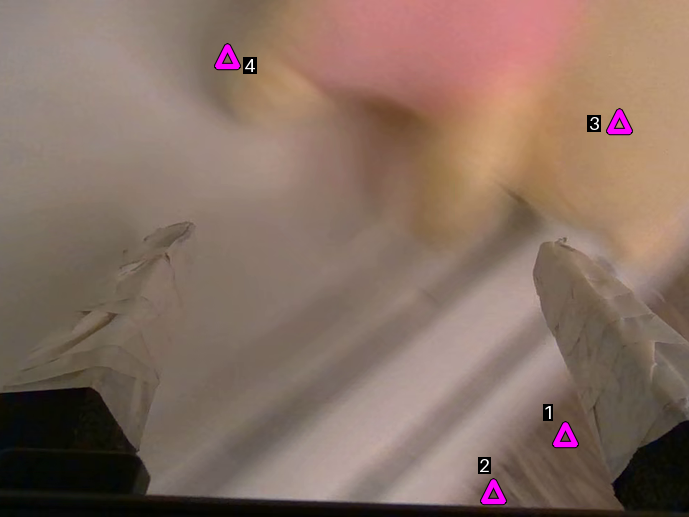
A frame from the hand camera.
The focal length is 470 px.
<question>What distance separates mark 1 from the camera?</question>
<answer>0.273 meters</answer>
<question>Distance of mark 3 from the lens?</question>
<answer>0.149 meters</answer>
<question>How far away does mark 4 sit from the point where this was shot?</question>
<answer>0.159 meters</answer>
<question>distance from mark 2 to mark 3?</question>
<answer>0.194 meters</answer>
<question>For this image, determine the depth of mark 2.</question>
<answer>0.249 meters</answer>
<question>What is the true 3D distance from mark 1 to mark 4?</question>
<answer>0.266 meters</answer>
